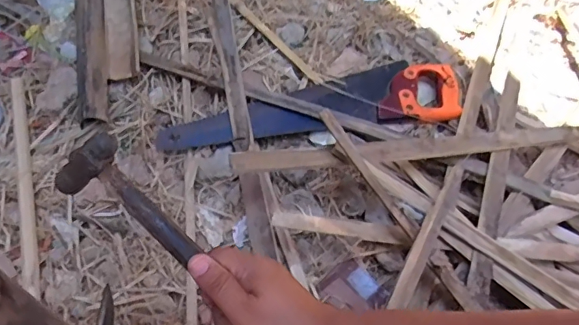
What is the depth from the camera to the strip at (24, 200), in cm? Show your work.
Edges: (18, 77), (32, 295)
Actual size parallel to the image plane ≈ 32.4 cm
Size in the image = √((32 - 18)² + (295 - 77)²) = 218 px
Focal length ≈ 490 px
Depth = focal length · actual size / size in the image = 490 · 32.4 / 218 = 72.8 cm
